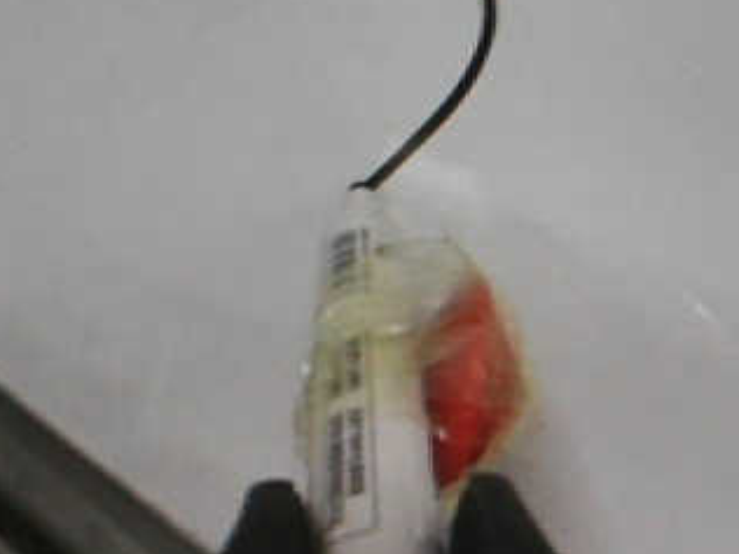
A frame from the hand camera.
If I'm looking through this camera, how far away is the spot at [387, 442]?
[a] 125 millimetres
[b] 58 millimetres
a
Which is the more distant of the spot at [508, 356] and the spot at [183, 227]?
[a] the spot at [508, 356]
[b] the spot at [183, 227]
b
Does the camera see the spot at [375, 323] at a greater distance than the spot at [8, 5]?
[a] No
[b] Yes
a
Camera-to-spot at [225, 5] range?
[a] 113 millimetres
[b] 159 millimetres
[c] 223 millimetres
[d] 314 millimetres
c
